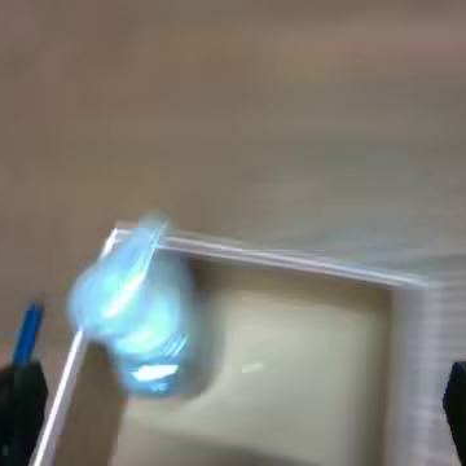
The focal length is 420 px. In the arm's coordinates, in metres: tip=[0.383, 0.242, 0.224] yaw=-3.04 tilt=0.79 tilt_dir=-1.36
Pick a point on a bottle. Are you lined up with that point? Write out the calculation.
Bottle: pixel (131, 308)
Spot straight below the gripper: (272, 388)
Offset right in the picture ≈ -0.054 m
Offset up in the picture ≈ 0.031 m
Picture right, in the arm's axes = (cos(yaw), sin(yaw)) = (cos(-3.04), sin(-3.04)) = (-0.995, -0.101)
Picture up, in the arm's axes = (-sin(yaw), cos(yaw)) = (0.101, -0.995)
Move = offset right × picture right + offset up × picture up = -0.054 × (-0.995, -0.101) + 0.031 × (0.101, -0.995) = (0.057, -0.025) m
Target = tip + move = (0.383, 0.242) + (0.057, -0.025) = (0.440, 0.217) m
Distance to move = √(0.057² + (-0.025)²) = 0.062 m
Lined up (within 0.02 m)? 0.062 ≥ 0.02, so no
